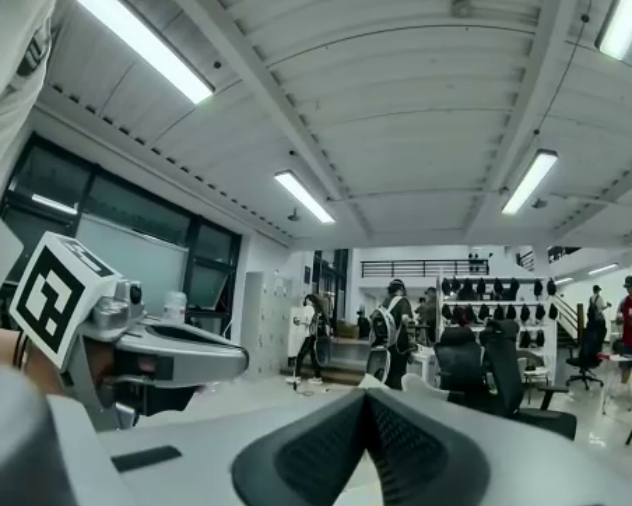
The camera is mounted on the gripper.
Prompt: Quick check: how far is the spot at pixel column 320, row 208 from the spot at pixel column 234, row 267?
1) 429 centimeters
2) 211 centimeters
3) 871 centimeters
Response: 2

Prompt: Depth reading at the spot at pixel column 234, row 267?
1) 606 centimeters
2) 388 centimeters
Response: 2

Prompt: Is the spot at pixel column 274, row 133 more distant from the camera than 400 centimeters?
1) Yes
2) No
Response: 2

